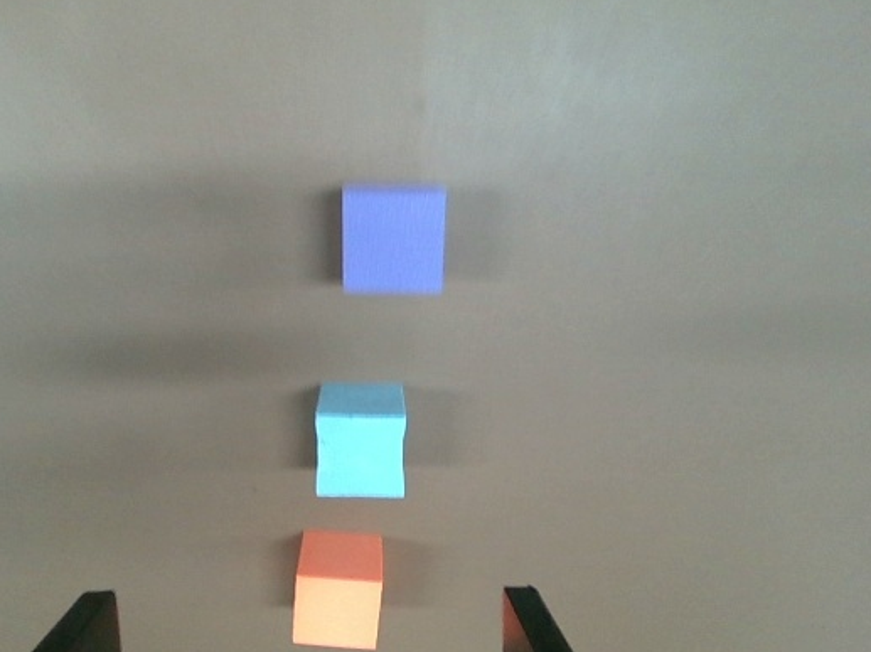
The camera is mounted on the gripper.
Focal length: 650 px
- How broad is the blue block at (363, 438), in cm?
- Something like 5.7 cm.
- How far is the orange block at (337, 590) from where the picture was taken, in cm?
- It's about 46.1 cm away.
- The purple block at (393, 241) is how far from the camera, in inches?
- That's 14.8 in.
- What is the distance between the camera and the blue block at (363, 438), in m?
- Around 0.417 m.
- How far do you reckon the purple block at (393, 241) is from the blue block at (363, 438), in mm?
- It's about 126 mm.
